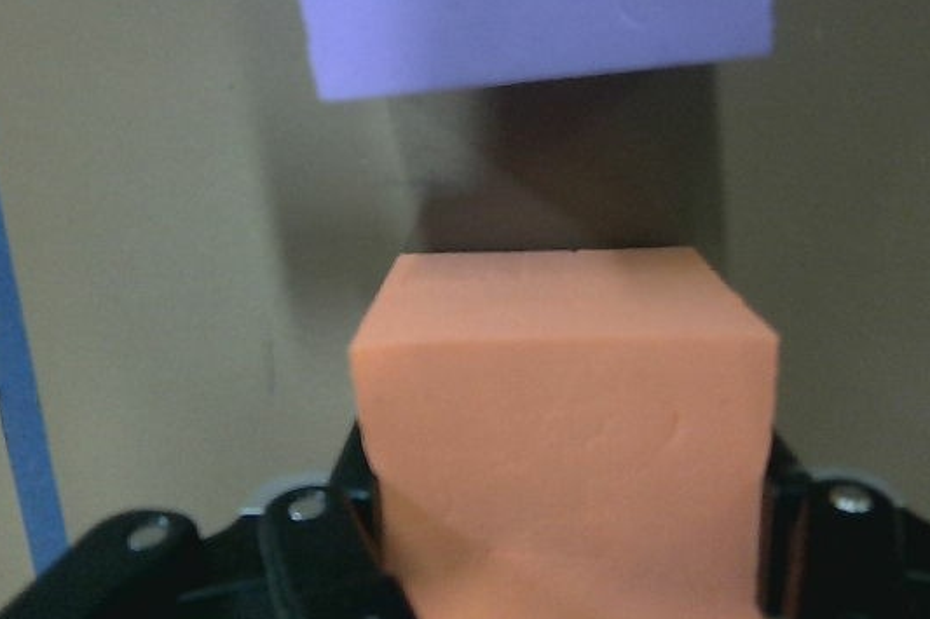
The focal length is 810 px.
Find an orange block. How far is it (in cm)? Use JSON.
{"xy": [566, 407], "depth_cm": 11.7}
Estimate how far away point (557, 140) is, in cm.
16.4
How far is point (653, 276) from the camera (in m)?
0.145
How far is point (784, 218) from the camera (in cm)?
16.3
